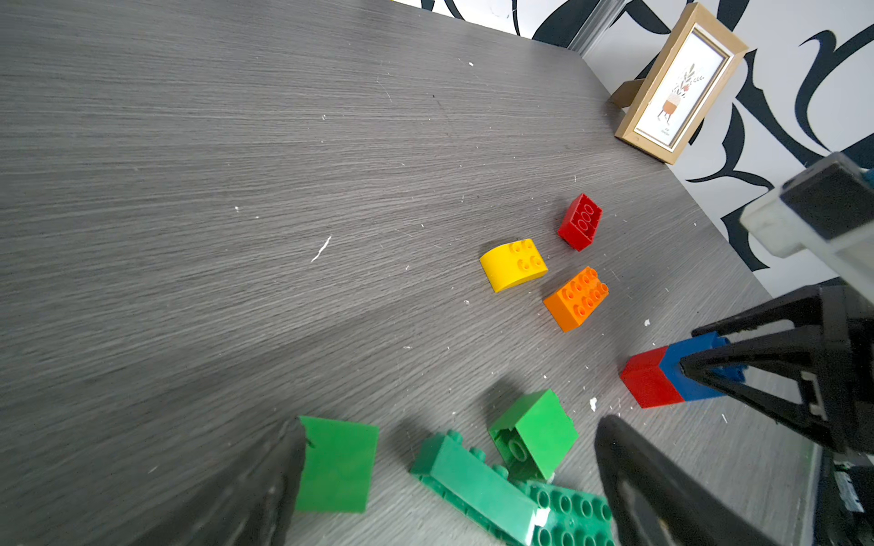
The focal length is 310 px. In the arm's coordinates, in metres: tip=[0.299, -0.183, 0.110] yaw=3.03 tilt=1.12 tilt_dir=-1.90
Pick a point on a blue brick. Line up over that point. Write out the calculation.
Blue brick: pixel (693, 391)
Going straight down, the gripper lands at: (370, 458)
Error right in the picture ≈ 0.237 m
Error up in the picture ≈ 0.046 m
Picture right, in the arm's axes = (cos(yaw), sin(yaw)) = (cos(3.03), sin(3.03)) = (-0.994, 0.111)
Picture up, in the arm's axes = (-sin(yaw), cos(yaw)) = (-0.111, -0.994)
Move = error right * picture right + error up * picture up = 0.237 * (-0.994, 0.111) + 0.046 * (-0.111, -0.994) = (-0.241, -0.019) m
New position = tip + move = (0.299, -0.183) + (-0.241, -0.019) = (0.058, -0.202) m
Distance to move = sqrt((-0.241)^2 + (-0.019)^2) = 0.242 m
Lined up before moving (within 0.02 m)? 0.242 >= 0.02, so no
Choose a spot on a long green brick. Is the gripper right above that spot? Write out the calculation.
Long green brick: pixel (450, 469)
Going straight down, the gripper lands at: (370, 458)
Error right in the picture ≈ 0.034 m
Error up in the picture ≈ -0.005 m
Picture right, in the arm's axes = (cos(yaw), sin(yaw)) = (cos(3.03), sin(3.03)) = (-0.994, 0.111)
Picture up, in the arm's axes = (-sin(yaw), cos(yaw)) = (-0.111, -0.994)
Move = error right * picture right + error up * picture up = 0.034 * (-0.994, 0.111) + (-0.005) * (-0.111, -0.994) = (-0.033, 0.009) m
New position = tip + move = (0.299, -0.183) + (-0.033, 0.009) = (0.266, -0.174) m
Distance to move = sqrt((-0.033)^2 + 0.009^2) = 0.034 m
Lined up (within 0.02 m)? 0.034 >= 0.02, so no
